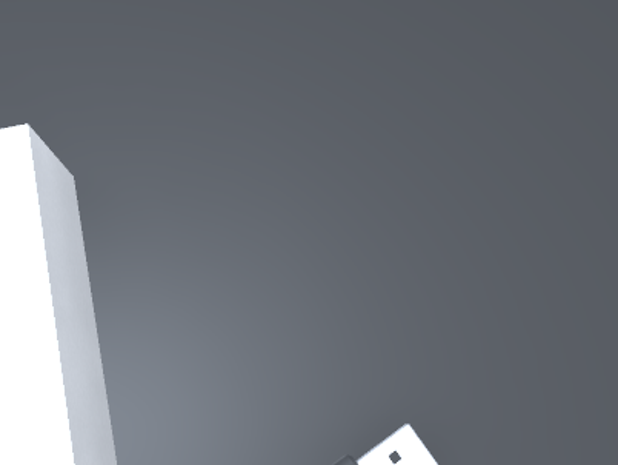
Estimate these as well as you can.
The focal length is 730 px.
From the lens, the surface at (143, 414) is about 14.0cm away.
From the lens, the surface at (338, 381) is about 14.2cm away.
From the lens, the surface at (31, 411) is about 11.3cm away.
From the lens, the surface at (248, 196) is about 15.2cm away.
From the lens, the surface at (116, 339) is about 14.4cm away.
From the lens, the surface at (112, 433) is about 13.9cm away.
